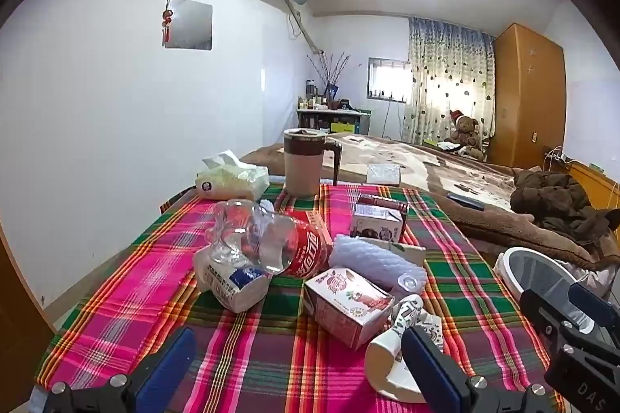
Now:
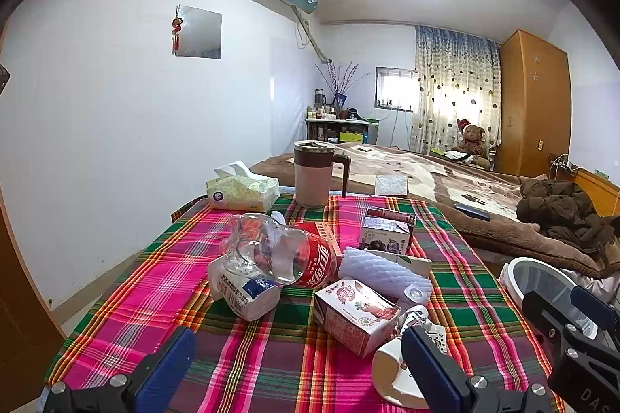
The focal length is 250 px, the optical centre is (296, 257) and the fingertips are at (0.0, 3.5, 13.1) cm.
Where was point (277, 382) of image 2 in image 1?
[267, 376]
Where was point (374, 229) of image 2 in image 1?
[366, 217]
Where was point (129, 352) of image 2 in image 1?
[116, 347]
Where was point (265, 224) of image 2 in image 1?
[252, 211]
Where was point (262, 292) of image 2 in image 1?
[250, 282]
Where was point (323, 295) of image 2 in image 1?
[313, 285]
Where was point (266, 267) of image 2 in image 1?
[254, 256]
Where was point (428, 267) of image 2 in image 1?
[422, 256]
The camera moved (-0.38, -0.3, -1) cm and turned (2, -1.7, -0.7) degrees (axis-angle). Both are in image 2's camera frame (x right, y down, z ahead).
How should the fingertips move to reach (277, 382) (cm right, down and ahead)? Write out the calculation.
In image 1: (267, 376)
Lens distortion: small
Without the rotation = (267, 376) rotated by (-2, 1.7, 0.7) degrees = (273, 386)
Disparity in x = 273 − 277 = -4 px, too small to triangulate
Depth ≈ 19.2 cm
Right of the camera ≈ -1.6 cm
Down from the camera ≈ 10.5 cm
Offset = (right, down, depth) − fingertips = (-1.6, 10.5, 19.2) − (0.0, 3.5, 13.1) = (-1.6, 7.0, 6.1) cm
Would closing now pinch that exact spot? no
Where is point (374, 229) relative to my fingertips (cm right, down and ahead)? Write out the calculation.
In image 1: (366, 217)
Lens distortion: small
Without the rotation = (366, 217) rotated by (-2, 1.7, 0.7) degrees = (374, 226)
Disparity in y = 226 − 229 = -3 px, too small to triangulate
Depth ≈ 33.0 cm
Right of the camera ≈ 10.7 cm
Down from the camera ≈ -3.8 cm
Offset = (right, down, depth) − fingertips = (10.7, -3.8, 33.0) − (0.0, 3.5, 13.1) = (10.7, -7.3, 19.9) cm
Would closing now pinch that exact spot? no
